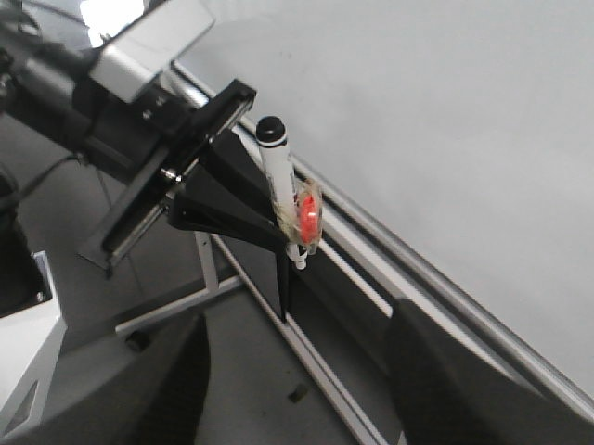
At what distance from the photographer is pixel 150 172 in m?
0.24

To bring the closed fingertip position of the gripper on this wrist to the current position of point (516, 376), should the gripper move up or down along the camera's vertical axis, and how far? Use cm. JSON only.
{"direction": "down", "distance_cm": 9.7}

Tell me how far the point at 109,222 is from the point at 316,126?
28.3cm

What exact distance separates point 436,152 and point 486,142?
0.151 feet

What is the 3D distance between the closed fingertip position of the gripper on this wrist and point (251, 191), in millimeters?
165

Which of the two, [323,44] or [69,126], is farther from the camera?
[323,44]

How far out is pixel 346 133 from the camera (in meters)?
0.43

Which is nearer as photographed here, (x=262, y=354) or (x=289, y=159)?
(x=289, y=159)

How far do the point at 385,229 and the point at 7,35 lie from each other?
1.059 ft

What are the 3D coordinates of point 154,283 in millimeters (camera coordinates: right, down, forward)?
(-395, 191, 1233)

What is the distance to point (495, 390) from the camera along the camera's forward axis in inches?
2.86

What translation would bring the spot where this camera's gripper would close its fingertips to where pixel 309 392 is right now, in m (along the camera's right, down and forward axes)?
(0.021, 0.421, 1.029)

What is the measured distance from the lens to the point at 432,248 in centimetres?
38.2

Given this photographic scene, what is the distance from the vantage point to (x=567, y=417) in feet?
0.21

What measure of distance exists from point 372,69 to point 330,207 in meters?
0.19

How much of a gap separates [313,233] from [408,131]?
0.15 m

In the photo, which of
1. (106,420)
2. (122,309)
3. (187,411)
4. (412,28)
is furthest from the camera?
(122,309)

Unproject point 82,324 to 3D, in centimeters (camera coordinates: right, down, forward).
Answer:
(-56.8, 29.2, 119.1)

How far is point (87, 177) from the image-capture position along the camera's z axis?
964mm

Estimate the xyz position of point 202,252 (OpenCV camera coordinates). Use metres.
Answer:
(-0.266, 0.109, 1.234)

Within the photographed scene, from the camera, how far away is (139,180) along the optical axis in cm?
24.3

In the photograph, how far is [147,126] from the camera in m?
0.25

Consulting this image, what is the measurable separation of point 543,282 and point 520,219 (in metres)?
0.04

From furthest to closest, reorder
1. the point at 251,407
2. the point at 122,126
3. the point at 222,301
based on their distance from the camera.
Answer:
the point at 222,301, the point at 251,407, the point at 122,126

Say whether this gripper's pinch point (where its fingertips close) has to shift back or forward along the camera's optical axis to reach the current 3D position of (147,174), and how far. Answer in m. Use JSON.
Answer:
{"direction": "forward", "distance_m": 0.126}

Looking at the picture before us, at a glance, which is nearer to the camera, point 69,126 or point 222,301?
point 69,126

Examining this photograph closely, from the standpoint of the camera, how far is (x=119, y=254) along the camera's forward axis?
0.794 feet
